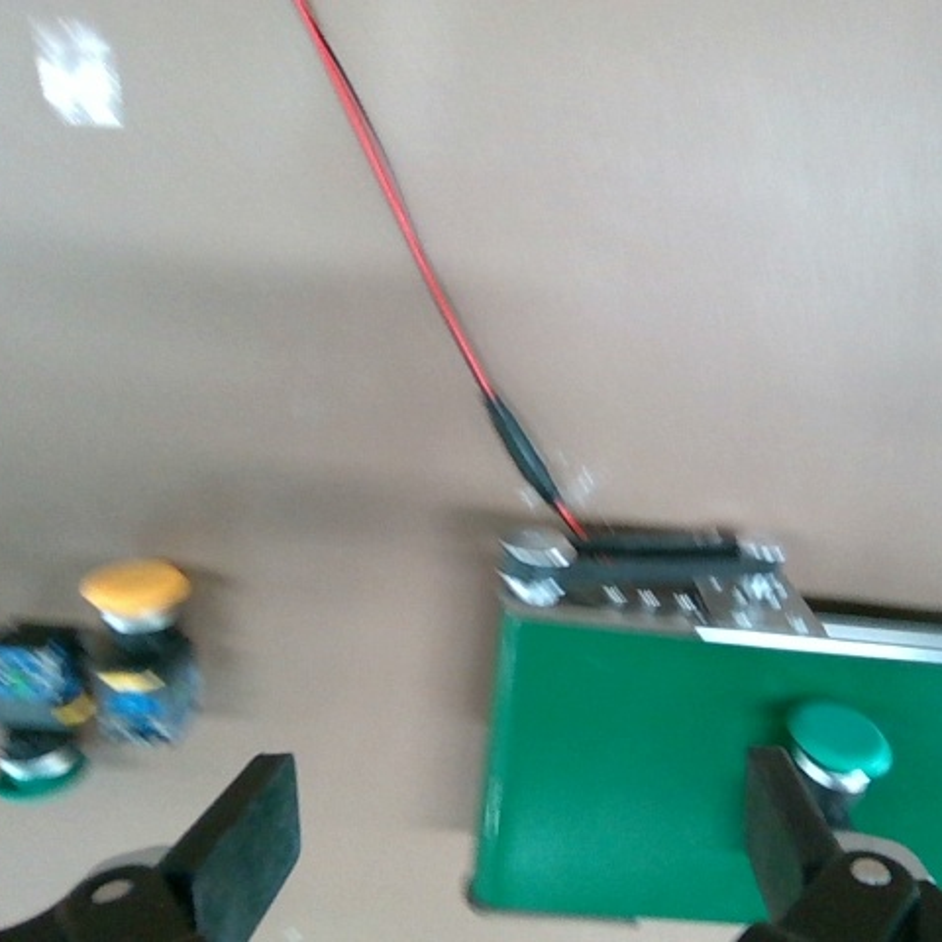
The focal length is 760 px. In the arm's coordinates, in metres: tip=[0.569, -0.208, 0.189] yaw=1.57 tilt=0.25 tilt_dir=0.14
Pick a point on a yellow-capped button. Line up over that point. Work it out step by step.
Yellow-capped button: pixel (134, 589)
Going straight down, the gripper lands at: (534, 473)
Error right in the image ≈ -0.180 m
Error up in the image ≈ -0.042 m
Image right, in the arm's axes = (cos(yaw), sin(yaw)) = (cos(1.57), sin(1.57)) = (0.001, 1.000)
Image up, in the arm's axes = (-sin(yaw), cos(yaw)) = (-1.000, 0.001)
Move = error right · image right + error up · image up = -0.180 · (0.001, 1.000) + (-0.042) · (-1.000, 0.001) = (0.042, -0.180) m
Target = tip + move = (0.569, -0.208) + (0.042, -0.180) = (0.611, -0.388) m
Length of the move = √(0.042² + (-0.180)²) = 0.185 m
Lined up already (within 0.02 m)? 0.185 ≥ 0.02, so no
